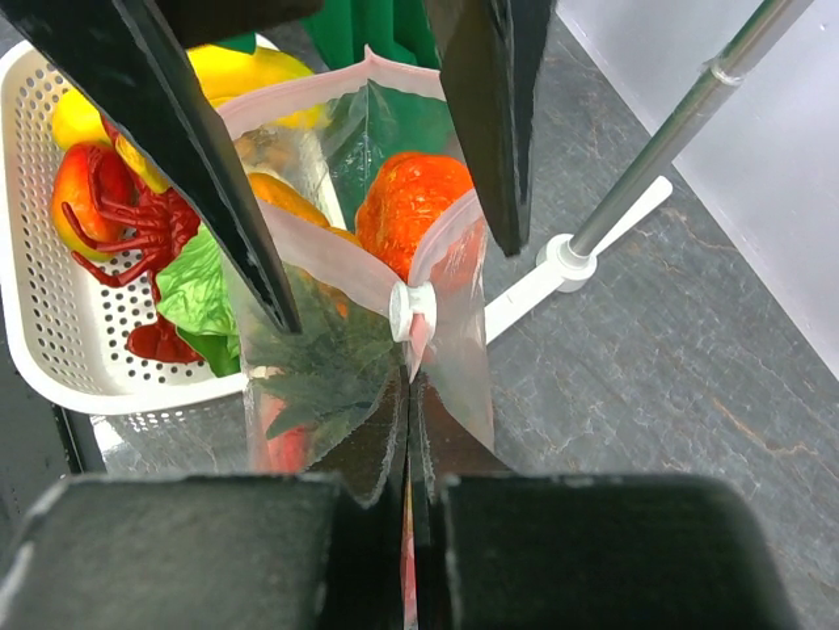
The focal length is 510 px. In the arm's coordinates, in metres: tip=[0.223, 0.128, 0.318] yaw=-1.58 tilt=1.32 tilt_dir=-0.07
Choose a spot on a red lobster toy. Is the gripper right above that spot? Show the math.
Red lobster toy: pixel (161, 219)
Where the gripper would land: (410, 387)
Error right in the image ≈ -0.159 m
Error up in the image ≈ 0.214 m
Image right, in the arm's axes = (cos(yaw), sin(yaw)) = (cos(-1.58), sin(-1.58)) = (-0.009, -1.000)
Image up, in the arm's axes = (-sin(yaw), cos(yaw)) = (1.000, -0.009)
Move = error right × image right + error up × image up = -0.159 × (-0.009, -1.000) + 0.214 × (1.000, -0.009) = (0.215, 0.157) m
New position = tip + move = (0.223, 0.128) + (0.215, 0.157) = (0.438, 0.285) m
Length of the move = √(0.215² + 0.157²) = 0.266 m
Lined up (within 0.02 m)? 0.266 ≥ 0.02, so no
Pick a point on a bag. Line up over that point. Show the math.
Bag: pixel (324, 381)
Where the gripper would land: (410, 387)
Error right in the image ≈ -0.023 m
Error up in the image ≈ 0.012 m
Image right, in the arm's axes = (cos(yaw), sin(yaw)) = (cos(-1.58), sin(-1.58)) = (-0.009, -1.000)
Image up, in the arm's axes = (-sin(yaw), cos(yaw)) = (1.000, -0.009)
Move = error right × image right + error up × image up = -0.023 × (-0.009, -1.000) + 0.012 × (1.000, -0.009) = (0.012, 0.023) m
New position = tip + move = (0.223, 0.128) + (0.012, 0.023) = (0.235, 0.151) m
Length of the move = √(0.012² + 0.023²) = 0.026 m
Lined up to begin with (within 0.02 m)? 0.026 ≥ 0.02, so no
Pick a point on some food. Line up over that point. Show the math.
Food: pixel (92, 180)
Where the gripper would land: (410, 387)
Error right in the image ≈ -0.212 m
Error up in the image ≈ 0.232 m
Image right, in the arm's axes = (cos(yaw), sin(yaw)) = (cos(-1.58), sin(-1.58)) = (-0.009, -1.000)
Image up, in the arm's axes = (-sin(yaw), cos(yaw)) = (1.000, -0.009)
Move = error right × image right + error up × image up = -0.212 × (-0.009, -1.000) + 0.232 × (1.000, -0.009) = (0.234, 0.210) m
New position = tip + move = (0.223, 0.128) + (0.234, 0.210) = (0.457, 0.338) m
Length of the move = √(0.234² + 0.210²) = 0.314 m
Lined up to begin with (within 0.02 m)? 0.314 ≥ 0.02, so no
